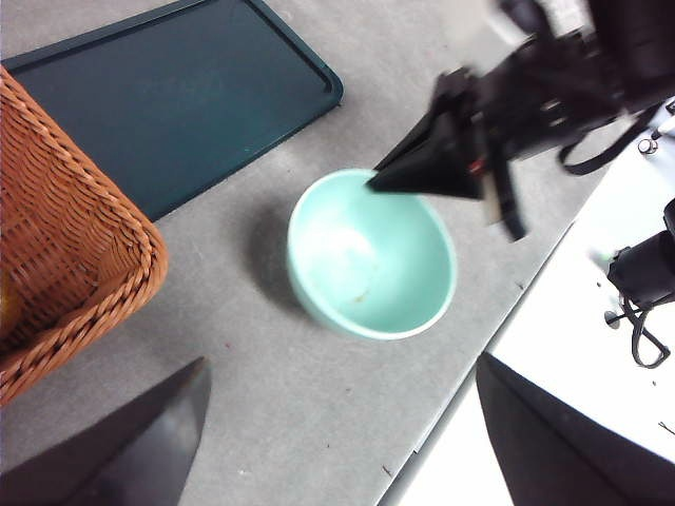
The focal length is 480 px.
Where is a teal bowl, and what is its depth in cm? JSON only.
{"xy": [369, 259], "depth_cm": 39.4}
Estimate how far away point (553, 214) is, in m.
0.524
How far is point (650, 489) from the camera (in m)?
0.067
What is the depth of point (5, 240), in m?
0.300
